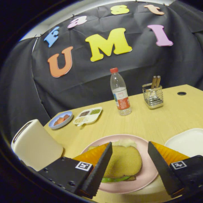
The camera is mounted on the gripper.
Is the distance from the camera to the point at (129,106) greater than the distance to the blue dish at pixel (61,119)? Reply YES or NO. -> NO.
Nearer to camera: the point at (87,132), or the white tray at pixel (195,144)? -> Closer: the white tray at pixel (195,144)
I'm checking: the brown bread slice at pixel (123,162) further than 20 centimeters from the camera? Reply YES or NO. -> NO.
